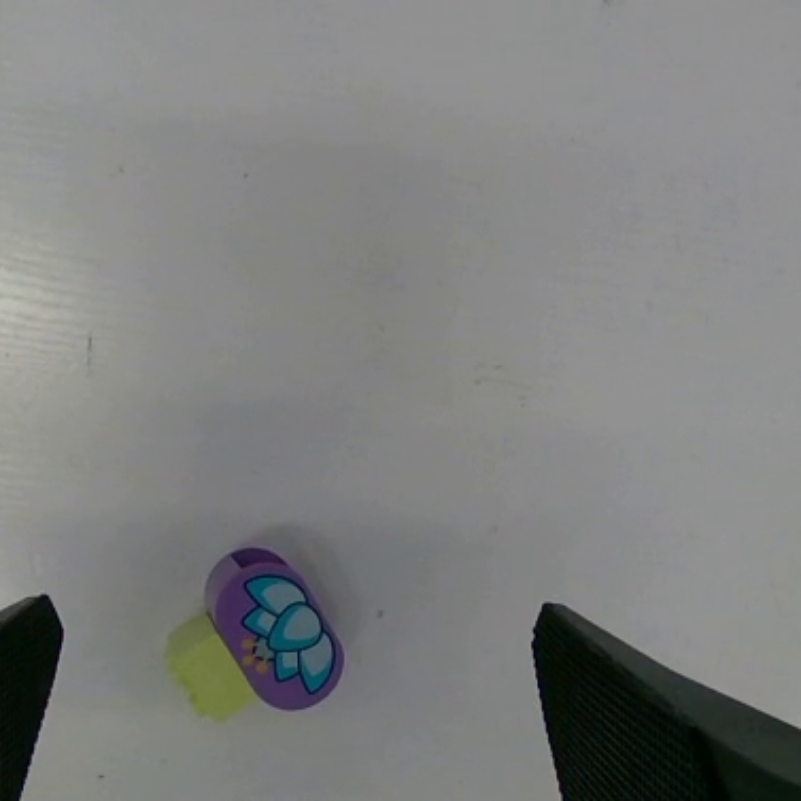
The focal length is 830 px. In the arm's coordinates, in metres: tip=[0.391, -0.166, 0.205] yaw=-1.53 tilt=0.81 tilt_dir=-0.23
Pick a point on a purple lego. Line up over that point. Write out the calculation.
Purple lego: at (266, 615)
Going straight down, the gripper lands at: (183, 505)
Offset right in the picture ≈ 0.028 m
Offset up in the picture ≈ -0.040 m
Picture right, in the arm's axes = (cos(yaw), sin(yaw)) = (cos(-1.53), sin(-1.53)) = (0.041, -0.999)
Picture up, in the arm's axes = (-sin(yaw), cos(yaw)) = (0.999, 0.041)
Move = offset right · picture right + offset up · picture up = 0.028 · (0.041, -0.999) + (-0.040) · (0.999, 0.041) = (-0.039, -0.030) m
New position = tip + move = (0.391, -0.166) + (-0.039, -0.030) = (0.352, -0.196) m
Length of the move = √((-0.039)² + (-0.030)²) = 0.049 m
Lined up before moving (within 0.02 m)? 0.049 ≥ 0.02, so no
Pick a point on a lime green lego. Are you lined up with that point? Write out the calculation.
Lime green lego: at (198, 659)
Going straight down, the gripper lands at: (183, 505)
Offset right in the picture ≈ 0.003 m
Offset up in the picture ≈ -0.057 m
Picture right, in the arm's axes = (cos(yaw), sin(yaw)) = (cos(-1.53), sin(-1.53)) = (0.041, -0.999)
Picture up, in the arm's axes = (-sin(yaw), cos(yaw)) = (0.999, 0.041)
Move = offset right · picture right + offset up · picture up = 0.003 · (0.041, -0.999) + (-0.057) · (0.999, 0.041) = (-0.057, -0.005) m
New position = tip + move = (0.391, -0.166) + (-0.057, -0.005) = (0.334, -0.171) m
Length of the move = √((-0.057)² + (-0.005)²) = 0.057 m
Lined up (within 0.02 m)? 0.057 ≥ 0.02, so no
